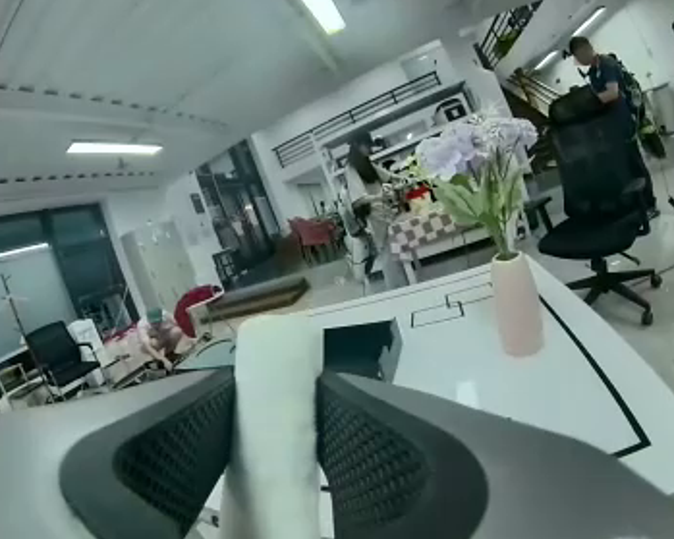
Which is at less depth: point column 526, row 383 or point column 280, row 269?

point column 526, row 383

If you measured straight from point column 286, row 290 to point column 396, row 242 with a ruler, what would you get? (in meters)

2.57 metres

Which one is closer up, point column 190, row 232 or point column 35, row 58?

point column 35, row 58

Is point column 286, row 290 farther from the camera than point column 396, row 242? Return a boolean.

true

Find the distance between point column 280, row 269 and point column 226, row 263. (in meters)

1.11 metres

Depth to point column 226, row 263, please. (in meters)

5.13 metres

